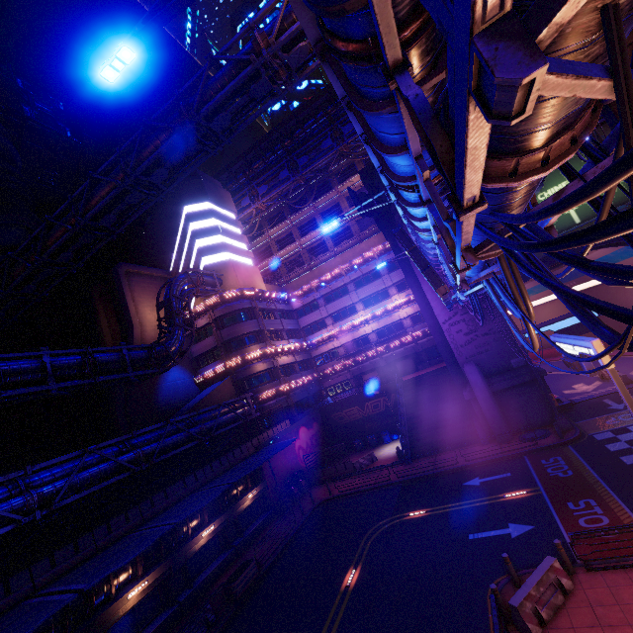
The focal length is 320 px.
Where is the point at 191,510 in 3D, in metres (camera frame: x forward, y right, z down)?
(16.62, -6.57, 10.21)

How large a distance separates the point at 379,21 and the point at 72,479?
66.6ft

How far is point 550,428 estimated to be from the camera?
23.0m

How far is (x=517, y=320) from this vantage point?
49906 millimetres

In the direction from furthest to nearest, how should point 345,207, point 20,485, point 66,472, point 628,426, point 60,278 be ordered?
point 345,207, point 60,278, point 628,426, point 66,472, point 20,485

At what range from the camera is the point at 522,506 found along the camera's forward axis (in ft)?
52.4

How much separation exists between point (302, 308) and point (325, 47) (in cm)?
4188

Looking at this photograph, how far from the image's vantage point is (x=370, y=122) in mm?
6598

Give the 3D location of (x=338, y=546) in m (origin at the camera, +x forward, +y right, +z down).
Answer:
(19.14, 1.35, 13.91)

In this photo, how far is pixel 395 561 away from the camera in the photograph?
15.8 metres

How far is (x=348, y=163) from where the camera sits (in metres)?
53.2

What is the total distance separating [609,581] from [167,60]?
82571 mm

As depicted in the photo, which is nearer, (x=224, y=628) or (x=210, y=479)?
(x=224, y=628)

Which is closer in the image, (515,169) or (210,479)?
(515,169)

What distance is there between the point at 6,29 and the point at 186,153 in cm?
5562

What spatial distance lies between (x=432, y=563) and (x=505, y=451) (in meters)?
11.0

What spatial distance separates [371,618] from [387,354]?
31.2 m

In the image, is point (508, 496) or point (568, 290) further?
point (508, 496)

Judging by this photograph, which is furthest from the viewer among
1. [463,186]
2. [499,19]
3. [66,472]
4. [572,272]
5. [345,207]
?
[345,207]

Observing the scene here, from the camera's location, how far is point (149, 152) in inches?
694

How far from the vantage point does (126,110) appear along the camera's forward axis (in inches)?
2217

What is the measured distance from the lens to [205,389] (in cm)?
3756

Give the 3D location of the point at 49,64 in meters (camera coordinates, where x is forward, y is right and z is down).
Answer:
(50.62, -42.64, -40.26)
